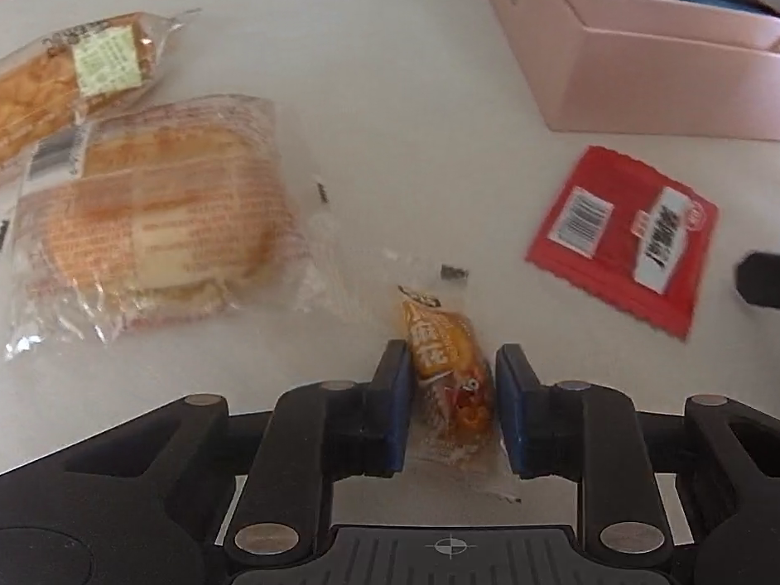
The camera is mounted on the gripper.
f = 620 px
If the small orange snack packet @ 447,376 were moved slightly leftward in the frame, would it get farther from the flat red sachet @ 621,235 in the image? yes
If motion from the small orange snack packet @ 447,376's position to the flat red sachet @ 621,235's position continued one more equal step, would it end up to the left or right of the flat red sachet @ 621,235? right
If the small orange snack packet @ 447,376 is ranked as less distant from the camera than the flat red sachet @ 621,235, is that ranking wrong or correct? correct
